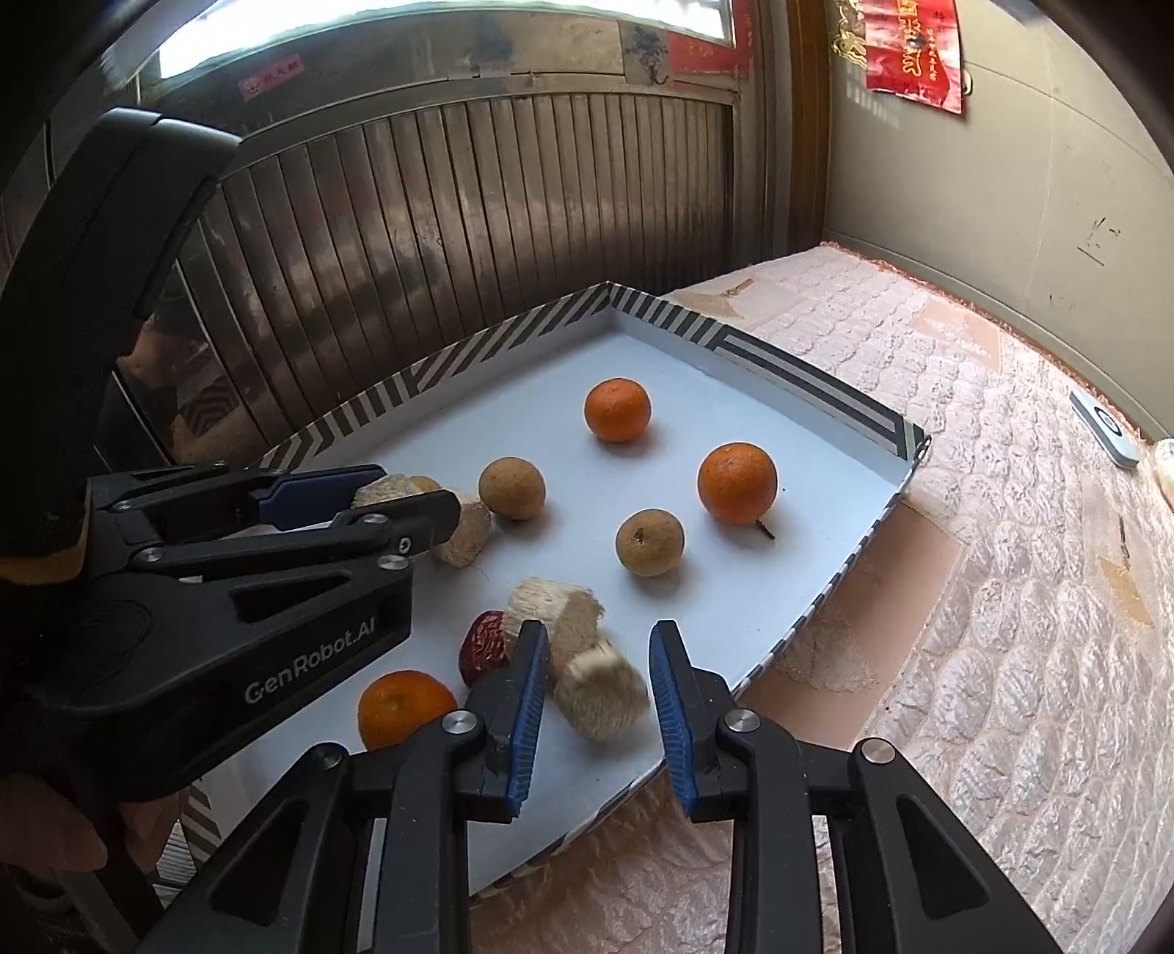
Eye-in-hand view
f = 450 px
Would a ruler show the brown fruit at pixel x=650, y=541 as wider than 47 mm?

no

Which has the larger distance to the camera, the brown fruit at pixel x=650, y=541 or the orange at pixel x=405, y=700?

brown fruit

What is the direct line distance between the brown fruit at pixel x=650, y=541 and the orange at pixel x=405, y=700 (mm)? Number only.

95

